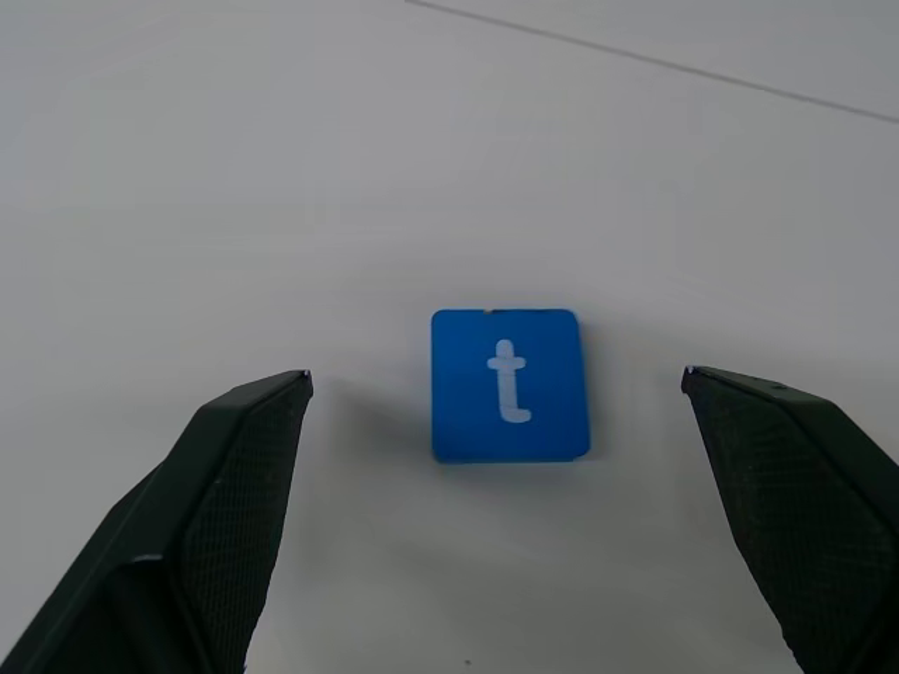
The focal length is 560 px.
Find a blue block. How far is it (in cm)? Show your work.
Pixel: (507, 368)
Endpoints: (431, 387), (585, 384)
Apparent span = sqrt((585 - 431)^2 + (387 - 384)^2) = 154 px
True span: about 3.2 cm
Distance from the camera = focal length * true span / apparent span = 560 * 3.2 / 154 = 11.6 cm
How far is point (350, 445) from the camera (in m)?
0.116
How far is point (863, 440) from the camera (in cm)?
6.7
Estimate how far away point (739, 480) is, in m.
0.083
